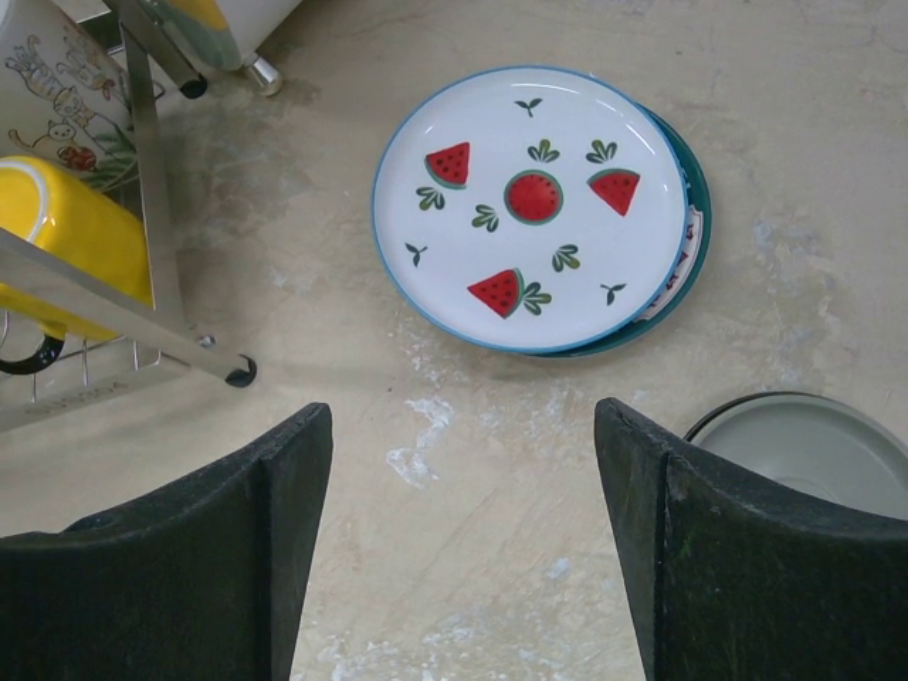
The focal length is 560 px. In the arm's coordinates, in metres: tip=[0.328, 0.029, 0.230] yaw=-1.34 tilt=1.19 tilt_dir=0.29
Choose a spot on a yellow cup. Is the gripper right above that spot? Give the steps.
Yellow cup: pixel (48, 209)
Going straight down, the gripper lands at: (514, 469)
Error right in the picture: about -0.230 m
Error up in the picture: about 0.125 m
Picture right, in the arm's axes = (cos(yaw), sin(yaw)) = (cos(-1.34), sin(-1.34)) = (0.229, -0.973)
Picture up, in the arm's axes = (-sin(yaw), cos(yaw)) = (0.973, 0.229)
Move = error right * picture right + error up * picture up = -0.230 * (0.229, -0.973) + 0.125 * (0.973, 0.229) = (0.069, 0.252) m
Goal = tip + move = (0.328, 0.029) + (0.069, 0.252) = (0.397, 0.281) m
Distance to move = sqrt(0.069^2 + 0.252^2) = 0.261 m
Lined up (within 0.02 m)? 0.261 >= 0.02, so no
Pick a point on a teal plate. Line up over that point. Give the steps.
Teal plate: pixel (698, 192)
Going straight down, the gripper lands at: (514, 469)
Error right in the picture: about 0.127 m
Error up in the picture: about 0.172 m
Picture right, in the arm's axes = (cos(yaw), sin(yaw)) = (cos(-1.34), sin(-1.34)) = (0.229, -0.973)
Picture up, in the arm's axes = (-sin(yaw), cos(yaw)) = (0.973, 0.229)
Move = error right * picture right + error up * picture up = 0.127 * (0.229, -0.973) + 0.172 * (0.973, 0.229) = (0.196, -0.084) m
Goal = tip + move = (0.328, 0.029) + (0.196, -0.084) = (0.524, -0.055) m
Distance to move = sqrt(0.196^2 + (-0.084)^2) = 0.213 m
Already lined up (within 0.02 m)? 0.213 >= 0.02, so no
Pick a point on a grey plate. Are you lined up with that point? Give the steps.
Grey plate: pixel (815, 446)
Going straight down, the gripper lands at: (514, 469)
Error right in the picture: about 0.175 m
Error up in the picture: about 0.008 m
Picture right, in the arm's axes = (cos(yaw), sin(yaw)) = (cos(-1.34), sin(-1.34)) = (0.229, -0.973)
Picture up, in the arm's axes = (-sin(yaw), cos(yaw)) = (0.973, 0.229)
Move = error right * picture right + error up * picture up = 0.175 * (0.229, -0.973) + 0.008 * (0.973, 0.229) = (0.048, -0.168) m
Goal = tip + move = (0.328, 0.029) + (0.048, -0.168) = (0.376, -0.139) m
Distance to move = sqrt(0.048^2 + (-0.168)^2) = 0.175 m
Lined up (within 0.02 m)? 0.175 >= 0.02, so no
